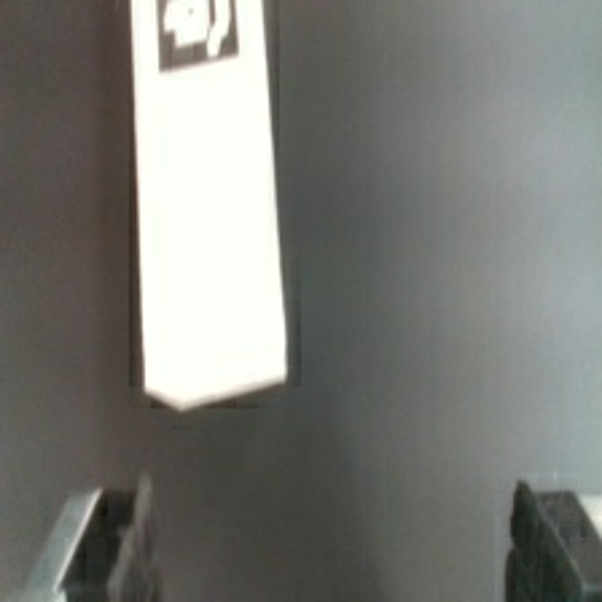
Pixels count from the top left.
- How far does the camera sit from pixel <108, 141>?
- Close to 5.2 inches.
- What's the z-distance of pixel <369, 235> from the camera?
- Estimated at 5.1 inches.
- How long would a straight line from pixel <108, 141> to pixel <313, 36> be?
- Around 2.6 inches.
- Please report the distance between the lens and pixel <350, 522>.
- It's 4.8 inches away.
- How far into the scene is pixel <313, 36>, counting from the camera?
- 5.3 inches.
